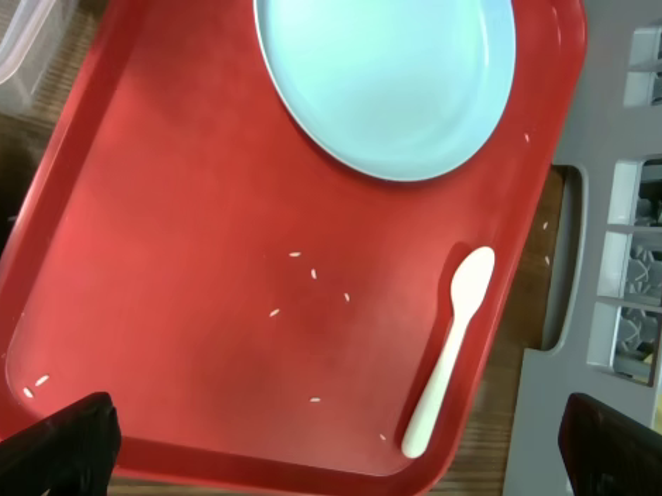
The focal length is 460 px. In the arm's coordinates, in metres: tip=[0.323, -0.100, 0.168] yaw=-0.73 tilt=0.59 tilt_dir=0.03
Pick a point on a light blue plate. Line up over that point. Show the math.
Light blue plate: pixel (390, 69)
Where the gripper would land: (200, 296)
Offset right in the picture ≈ 0.118 m
Offset up in the picture ≈ 0.142 m
Picture right, in the arm's axes = (cos(yaw), sin(yaw)) = (cos(-0.73), sin(-0.73)) = (0.745, -0.667)
Picture up, in the arm's axes = (-sin(yaw), cos(yaw)) = (0.667, 0.745)
Move = offset right × picture right + offset up × picture up = 0.118 × (0.745, -0.667) + 0.142 × (0.667, 0.745) = (0.183, 0.027) m
Goal = tip + move = (0.323, -0.100) + (0.183, 0.027) = (0.506, -0.073) m
Distance to move = √(0.183² + 0.027²) = 0.185 m
Lined up before the move (within 0.02 m)? 0.185 ≥ 0.02, so no
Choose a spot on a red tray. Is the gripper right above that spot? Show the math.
Red tray: pixel (188, 189)
Where the gripper would land: (200, 296)
Offset right in the picture ≈ -0.007 m
Offset up in the picture ≈ 0.059 m
Picture right, in the arm's axes = (cos(yaw), sin(yaw)) = (cos(-0.73), sin(-0.73)) = (0.745, -0.667)
Picture up, in the arm's axes = (-sin(yaw), cos(yaw)) = (0.667, 0.745)
Move = offset right × picture right + offset up × picture up = -0.007 × (0.745, -0.667) + 0.059 × (0.667, 0.745) = (0.034, 0.049) m
Goal = tip + move = (0.323, -0.100) + (0.034, 0.049) = (0.357, -0.051) m
Distance to move = √(0.034² + 0.049²) = 0.060 m
Lined up (within 0.02 m)? 0.060 ≥ 0.02, so no
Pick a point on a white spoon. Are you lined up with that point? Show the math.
White spoon: pixel (472, 276)
Where the gripper would land: (200, 296)
Offset right in the picture ≈ 0.189 m
Offset up in the picture ≈ 0.005 m
Picture right, in the arm's axes = (cos(yaw), sin(yaw)) = (cos(-0.73), sin(-0.73)) = (0.745, -0.667)
Picture up, in the arm's axes = (-sin(yaw), cos(yaw)) = (0.667, 0.745)
Move = offset right × picture right + offset up × picture up = 0.189 × (0.745, -0.667) + 0.005 × (0.667, 0.745) = (0.144, -0.122) m
Goal = tip + move = (0.323, -0.100) + (0.144, -0.122) = (0.467, -0.222) m
Distance to move = √(0.144² + (-0.122)²) = 0.189 m
Lined up (within 0.02 m)? 0.189 ≥ 0.02, so no
